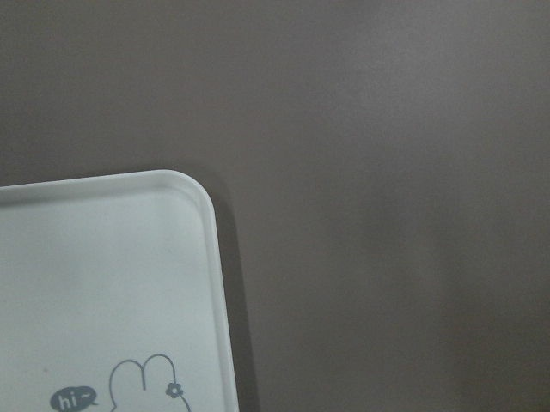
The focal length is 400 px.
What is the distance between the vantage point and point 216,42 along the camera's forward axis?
1.000 ft

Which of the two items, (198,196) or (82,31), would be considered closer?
(198,196)

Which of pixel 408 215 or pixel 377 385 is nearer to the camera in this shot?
pixel 377 385

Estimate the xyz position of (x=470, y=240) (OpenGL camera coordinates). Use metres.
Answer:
(0.144, -0.024, -0.296)

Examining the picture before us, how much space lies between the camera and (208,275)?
0.896 feet

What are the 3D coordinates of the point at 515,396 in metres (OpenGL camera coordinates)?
(0.168, -0.133, -0.279)

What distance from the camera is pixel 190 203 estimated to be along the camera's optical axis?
28.0cm

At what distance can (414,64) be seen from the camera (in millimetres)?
316

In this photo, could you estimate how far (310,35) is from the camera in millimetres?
313

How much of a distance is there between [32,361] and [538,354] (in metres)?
0.35

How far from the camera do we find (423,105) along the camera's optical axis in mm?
311

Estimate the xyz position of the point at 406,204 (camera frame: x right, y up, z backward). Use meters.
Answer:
(0.097, 0.003, -0.296)

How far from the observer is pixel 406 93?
31.1 cm

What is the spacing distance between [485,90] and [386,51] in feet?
0.28

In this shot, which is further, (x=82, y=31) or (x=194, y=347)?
(x=82, y=31)

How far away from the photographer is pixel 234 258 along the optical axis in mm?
278

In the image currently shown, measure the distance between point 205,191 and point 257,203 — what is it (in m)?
0.04

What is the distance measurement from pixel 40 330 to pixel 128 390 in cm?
6.9

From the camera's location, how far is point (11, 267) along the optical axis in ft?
0.86

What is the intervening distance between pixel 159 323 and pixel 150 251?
48mm

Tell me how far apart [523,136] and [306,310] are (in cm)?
21.9
